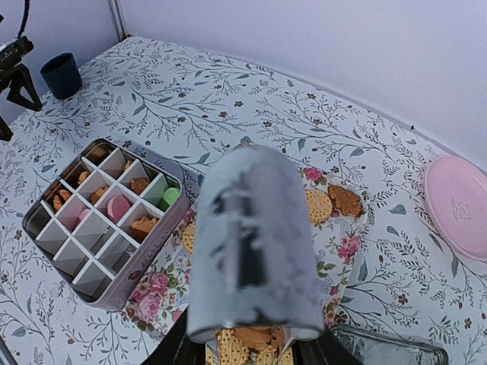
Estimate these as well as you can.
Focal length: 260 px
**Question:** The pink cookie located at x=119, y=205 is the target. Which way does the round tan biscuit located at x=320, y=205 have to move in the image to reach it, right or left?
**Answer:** Left

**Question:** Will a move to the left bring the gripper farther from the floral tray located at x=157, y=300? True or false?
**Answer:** False

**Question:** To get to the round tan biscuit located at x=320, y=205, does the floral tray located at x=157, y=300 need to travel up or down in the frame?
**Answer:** Up

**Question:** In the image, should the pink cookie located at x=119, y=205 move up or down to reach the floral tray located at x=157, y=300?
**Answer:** Down

